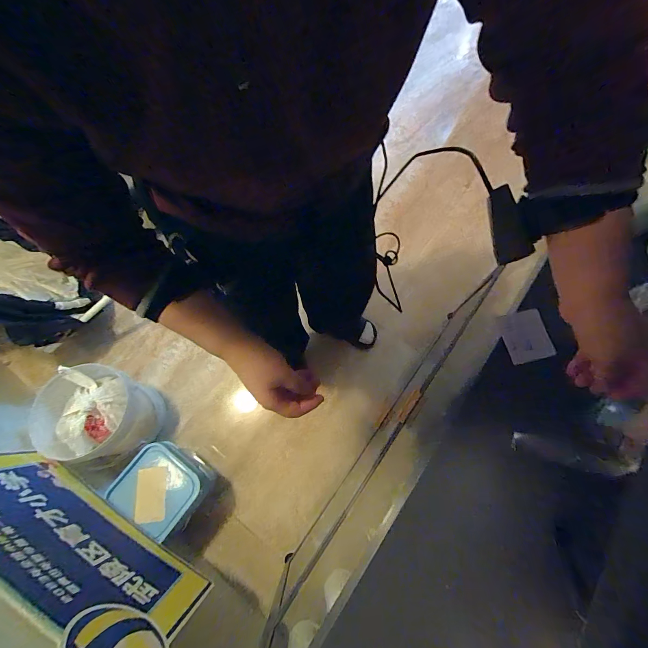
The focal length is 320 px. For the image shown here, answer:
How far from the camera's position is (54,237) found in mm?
278

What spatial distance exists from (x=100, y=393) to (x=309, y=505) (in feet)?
2.393

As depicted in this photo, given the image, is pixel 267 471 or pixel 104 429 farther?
pixel 267 471

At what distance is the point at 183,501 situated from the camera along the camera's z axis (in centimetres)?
85.4

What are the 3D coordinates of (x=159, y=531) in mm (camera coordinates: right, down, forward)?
(-421, 530, 830)

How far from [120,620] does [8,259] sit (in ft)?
3.793

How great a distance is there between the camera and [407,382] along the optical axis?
1086 mm

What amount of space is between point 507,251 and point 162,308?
0.350 meters

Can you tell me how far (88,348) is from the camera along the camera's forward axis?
114.0 cm

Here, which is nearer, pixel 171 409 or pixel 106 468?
pixel 106 468

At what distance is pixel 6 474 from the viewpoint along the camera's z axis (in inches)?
27.67

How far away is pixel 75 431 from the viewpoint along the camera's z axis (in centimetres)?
86.2

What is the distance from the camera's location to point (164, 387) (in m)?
1.127

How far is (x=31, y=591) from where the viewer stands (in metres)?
0.515

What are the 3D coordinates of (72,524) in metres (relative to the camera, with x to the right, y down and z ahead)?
(-0.535, 0.428, 0.691)

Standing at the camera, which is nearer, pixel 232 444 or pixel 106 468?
pixel 106 468

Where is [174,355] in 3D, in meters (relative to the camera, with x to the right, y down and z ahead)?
(-0.545, 0.113, 1.179)

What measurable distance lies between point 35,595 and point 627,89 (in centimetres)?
93.1

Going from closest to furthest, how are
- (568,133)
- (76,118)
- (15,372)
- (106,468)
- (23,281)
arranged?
(568,133) < (76,118) < (106,468) < (23,281) < (15,372)

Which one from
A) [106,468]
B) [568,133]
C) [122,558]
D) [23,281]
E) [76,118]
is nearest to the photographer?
[568,133]

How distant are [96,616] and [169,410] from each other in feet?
2.097

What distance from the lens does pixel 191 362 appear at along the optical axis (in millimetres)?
1183

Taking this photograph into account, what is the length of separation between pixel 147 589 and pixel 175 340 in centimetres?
75.0
